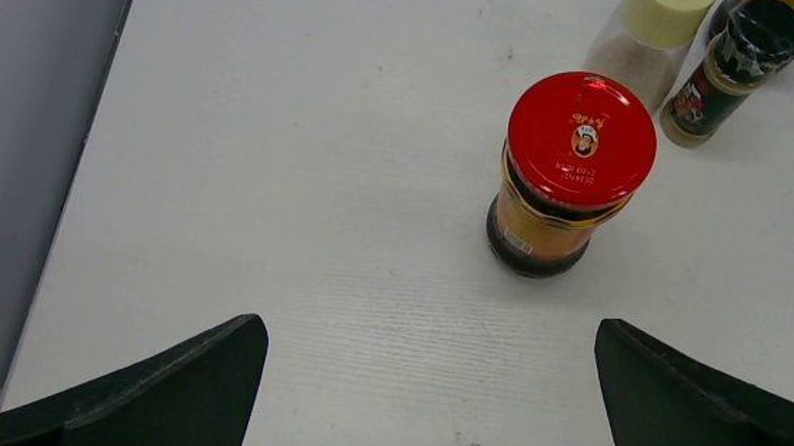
[request] By how much should the gripper move forward to bring its tips level with the red-lidded sauce jar at pixel x=579, y=170 (mm)? Format: JSON
[reply] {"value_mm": 97}
[request] By how much should the gripper move forward to bring its tips level with the cream jar at pixel x=661, y=20 (mm)? Format: JSON
[reply] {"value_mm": 215}
[request] Compared with the jaws, is the red-lidded sauce jar at pixel x=579, y=170 on the left or the right? Format: JSON
[reply] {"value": "right"}
